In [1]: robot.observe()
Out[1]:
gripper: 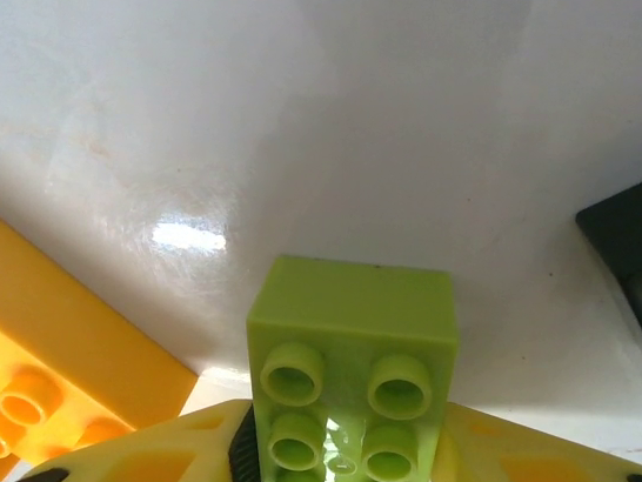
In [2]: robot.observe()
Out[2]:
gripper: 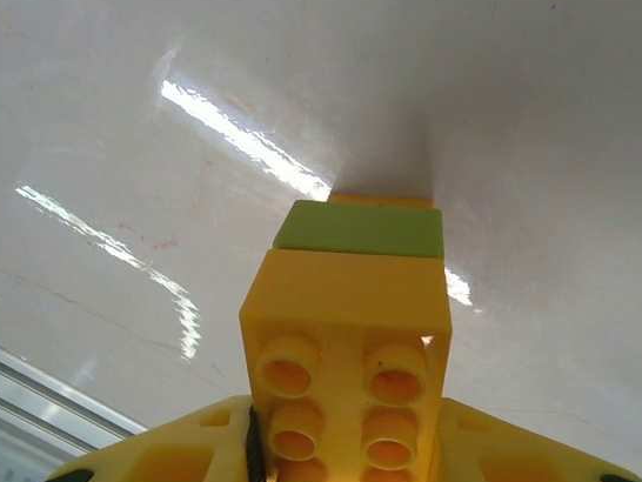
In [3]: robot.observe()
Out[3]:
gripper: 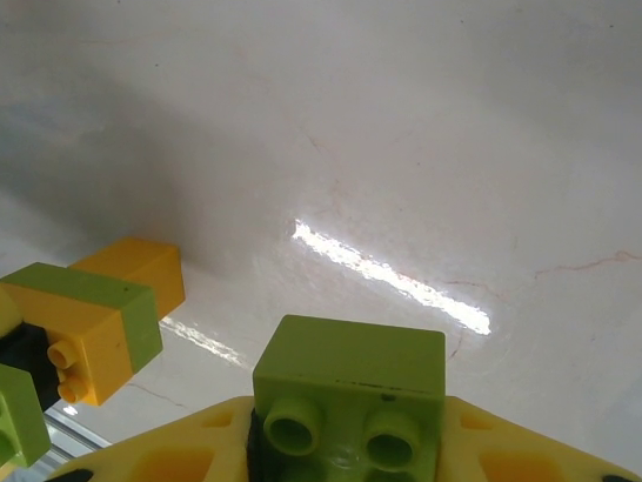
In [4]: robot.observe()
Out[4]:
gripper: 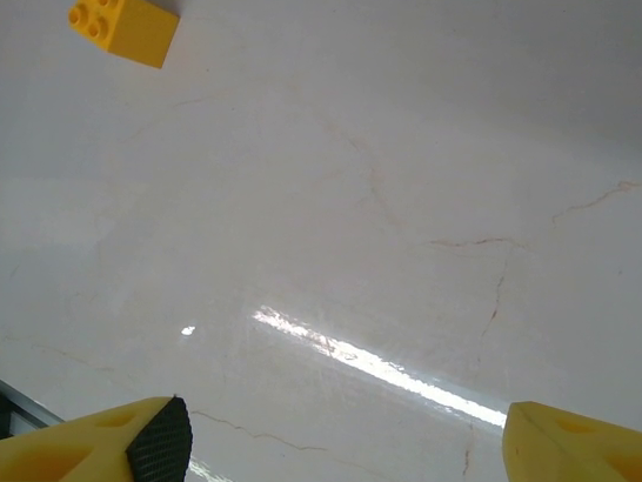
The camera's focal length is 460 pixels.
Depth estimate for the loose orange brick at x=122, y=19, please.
243 millimeters
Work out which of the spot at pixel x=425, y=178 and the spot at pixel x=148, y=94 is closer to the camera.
the spot at pixel x=425, y=178
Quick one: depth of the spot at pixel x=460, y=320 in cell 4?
217 millimeters
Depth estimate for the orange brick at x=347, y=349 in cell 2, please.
72 millimeters
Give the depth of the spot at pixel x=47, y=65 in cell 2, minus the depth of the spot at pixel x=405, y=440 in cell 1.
64 millimeters
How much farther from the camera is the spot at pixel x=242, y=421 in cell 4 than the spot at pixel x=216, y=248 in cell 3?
59 millimeters
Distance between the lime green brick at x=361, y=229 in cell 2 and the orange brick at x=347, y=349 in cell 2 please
28 millimeters
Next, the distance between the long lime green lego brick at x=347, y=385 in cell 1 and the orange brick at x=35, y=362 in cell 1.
55 millimeters
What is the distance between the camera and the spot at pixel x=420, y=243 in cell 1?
79 millimeters
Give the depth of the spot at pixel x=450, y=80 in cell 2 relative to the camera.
118 millimeters
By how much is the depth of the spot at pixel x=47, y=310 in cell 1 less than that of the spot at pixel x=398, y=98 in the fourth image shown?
132 millimeters
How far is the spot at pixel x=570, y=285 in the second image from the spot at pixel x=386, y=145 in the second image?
73 millimeters
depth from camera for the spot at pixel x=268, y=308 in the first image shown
74 millimeters
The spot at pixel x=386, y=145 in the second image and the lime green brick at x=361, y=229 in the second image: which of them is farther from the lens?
the spot at pixel x=386, y=145 in the second image
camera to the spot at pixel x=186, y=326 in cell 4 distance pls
291 millimeters
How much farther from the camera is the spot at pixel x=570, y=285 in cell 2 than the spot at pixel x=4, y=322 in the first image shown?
59 millimeters
